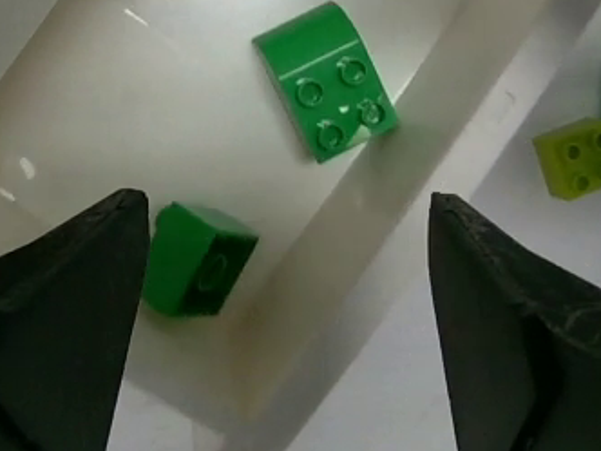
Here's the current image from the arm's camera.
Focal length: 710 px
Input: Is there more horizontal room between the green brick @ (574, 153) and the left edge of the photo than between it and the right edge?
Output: yes
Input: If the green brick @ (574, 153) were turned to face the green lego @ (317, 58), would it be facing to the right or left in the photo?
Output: left
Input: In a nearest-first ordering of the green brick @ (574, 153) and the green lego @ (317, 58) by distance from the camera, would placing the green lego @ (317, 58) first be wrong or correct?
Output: correct
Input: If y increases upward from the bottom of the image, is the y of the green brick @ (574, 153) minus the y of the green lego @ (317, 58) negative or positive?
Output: negative
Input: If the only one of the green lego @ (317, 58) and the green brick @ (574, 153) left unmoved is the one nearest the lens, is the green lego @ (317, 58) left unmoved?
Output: yes
